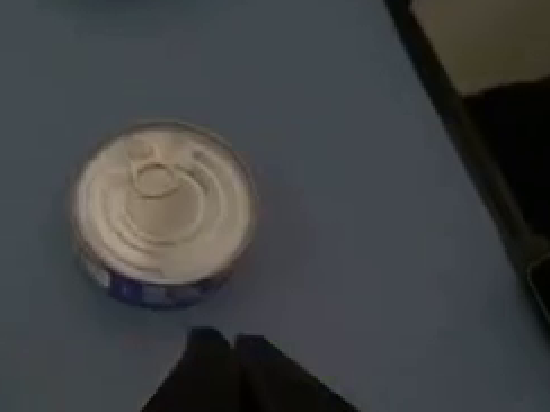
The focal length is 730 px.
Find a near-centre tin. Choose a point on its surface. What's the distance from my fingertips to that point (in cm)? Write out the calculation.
Where the fingertips would meet: at (246, 375), depth ≈ 11.0 cm
Near-centre tin: at (163, 212), depth ≈ 33.2 cm
Ahead = object depth - fingertip depth = 33.2 - 11.0 = 22.2 cm
Right of the fingertips ≈ -1.7 cm
Down from the fingertips ≈ -3.5 cm
Total distance = √(ahead² + right² + down²) = √(22.2² + (-1.7)² + (-3.5)²) = 22.5 cm
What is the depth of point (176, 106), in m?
0.395
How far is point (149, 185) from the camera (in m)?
0.338
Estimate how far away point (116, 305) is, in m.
0.341
